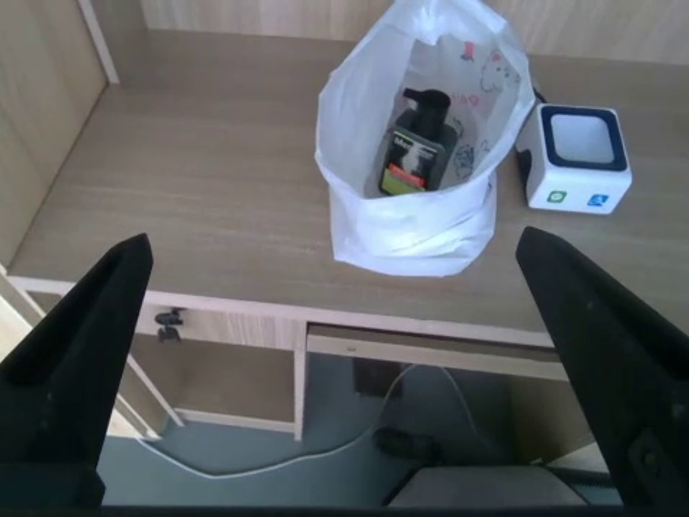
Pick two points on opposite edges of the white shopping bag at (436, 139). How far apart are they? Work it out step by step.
True span: about 19.4 cm
Edges: (319, 101), (503, 161)
Span in pixels = sqrt((503 - 319)^2 + (161 - 101)^2) = 194 px
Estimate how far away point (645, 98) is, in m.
0.664
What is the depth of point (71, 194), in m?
0.557
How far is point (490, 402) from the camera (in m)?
1.113
